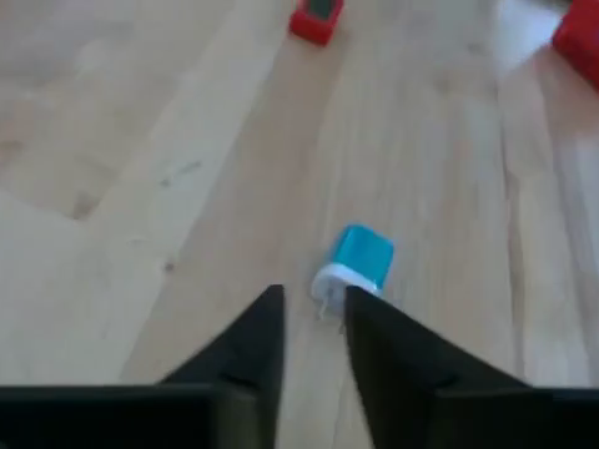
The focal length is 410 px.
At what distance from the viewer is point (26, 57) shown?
225mm

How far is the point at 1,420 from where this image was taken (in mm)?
35

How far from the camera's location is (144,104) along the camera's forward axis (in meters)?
0.235

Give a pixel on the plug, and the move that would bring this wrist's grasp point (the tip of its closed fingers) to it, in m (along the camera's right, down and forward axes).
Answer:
(355,265), offset (0.021, -0.002, 0.077)

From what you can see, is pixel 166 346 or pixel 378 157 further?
pixel 378 157

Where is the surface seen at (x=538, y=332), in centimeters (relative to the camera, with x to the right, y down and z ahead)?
(13.7, 6.2, 23.8)

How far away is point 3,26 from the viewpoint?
232 millimetres

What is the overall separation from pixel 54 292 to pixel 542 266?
28.1cm

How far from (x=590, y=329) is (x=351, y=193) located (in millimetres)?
167

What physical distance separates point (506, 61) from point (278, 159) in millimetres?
286

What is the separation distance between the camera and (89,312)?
16.7 cm

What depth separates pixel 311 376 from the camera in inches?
7.22

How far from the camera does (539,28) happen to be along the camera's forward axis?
18.29 inches

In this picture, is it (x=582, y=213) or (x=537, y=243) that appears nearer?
(x=537, y=243)

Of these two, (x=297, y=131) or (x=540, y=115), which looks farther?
(x=540, y=115)

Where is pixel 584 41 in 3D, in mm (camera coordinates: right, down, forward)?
(285, -183, 420)

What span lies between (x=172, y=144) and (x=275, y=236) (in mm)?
79

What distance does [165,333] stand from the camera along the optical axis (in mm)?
172

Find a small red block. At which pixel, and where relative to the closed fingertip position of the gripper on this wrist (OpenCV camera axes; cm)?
(313, 20), offset (0.7, -17.6, 20.0)
